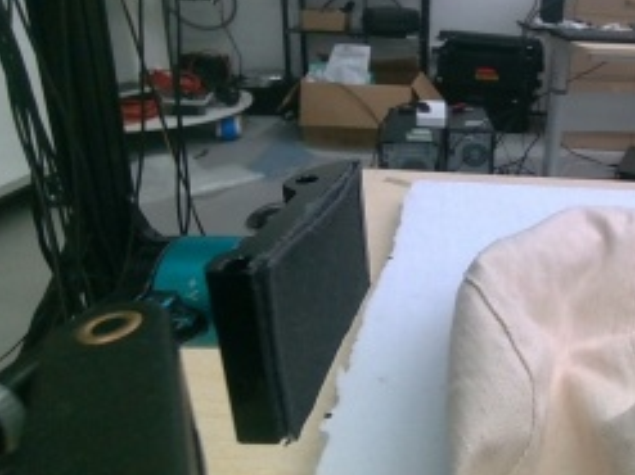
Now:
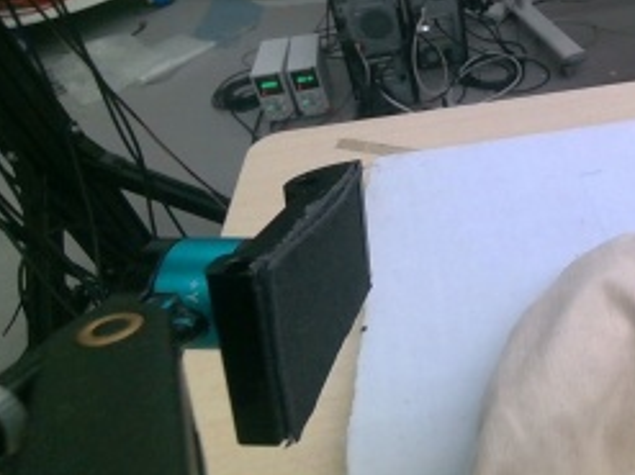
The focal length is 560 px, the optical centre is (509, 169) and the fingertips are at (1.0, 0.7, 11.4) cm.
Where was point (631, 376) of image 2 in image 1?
[596, 267]
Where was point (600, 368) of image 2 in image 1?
[570, 259]
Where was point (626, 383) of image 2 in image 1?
[591, 269]
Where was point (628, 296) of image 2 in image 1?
[602, 217]
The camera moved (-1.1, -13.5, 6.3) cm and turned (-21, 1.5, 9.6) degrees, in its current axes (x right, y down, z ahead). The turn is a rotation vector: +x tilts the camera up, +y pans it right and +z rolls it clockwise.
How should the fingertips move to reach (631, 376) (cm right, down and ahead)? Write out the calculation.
Same point in image 1: (596, 267)
Lens distortion: small
With the camera's turn undone = (596, 267) rotated by (21, -1.5, -9.6) degrees = (579, 45)
Disparity in y = 45 − 376 = -331 px
Pixels from centre = 45 − 169 = -124 px
Depth = (focal length × move down − pixels from centre × move ahead) ÷ disparity = (560 × (-13.5) − (-124) × 6.3) ÷ (-331) = (-7560 − (-781.2)) ÷ (-331) = -6778.8 ÷ (-331) = 20.5 cm
Right of the camera = (x − centre x) × depth ÷ focal length = (631 − 509) × 20.5 ÷ 560 = 4.5 cm
Down from the camera = (y − centre y) × depth ÷ focal length = (376 − 169) × 20.5 ÷ 560 = 7.6 cm
Offset = (right, down, depth) − fingertips = (4.5, 7.6, 20.5) − (1.0, 0.7, 11.4) = (3.5, 6.9, 9.1) cm
Would closing now pinch that exact spot? no
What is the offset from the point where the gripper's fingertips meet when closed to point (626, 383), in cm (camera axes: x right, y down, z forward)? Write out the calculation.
Same point in image 1: (591, 269)
Lens distortion: small
With the camera's turn undone = (591, 269) rotated by (21, -1.5, -9.6) degrees = (575, 48)
Disparity in y = 48 − 383 = -335 px
Pixels from centre = 48 − 169 = -121 px
Depth = (focal length × move down − pixels from centre × move ahead) ÷ disparity = (560 × (-13.5) − (-121) × 6.3) ÷ (-335) = (-7560 − (-762.3)) ÷ (-335) = -6797.7 ÷ (-335) = 20.3 cm
Right of the camera = (x − centre x) × depth ÷ focal length = (626 − 509) × 20.3 ÷ 560 = 4.2 cm
Down from the camera = (y − centre y) × depth ÷ focal length = (383 − 169) × 20.3 ÷ 560 = 7.8 cm
Offset = (right, down, depth) − fingertips = (4.2, 7.8, 20.3) − (1.0, 0.7, 11.4) = (3.2, 7.1, 8.9) cm
Would closing now pinch that exact spot? no
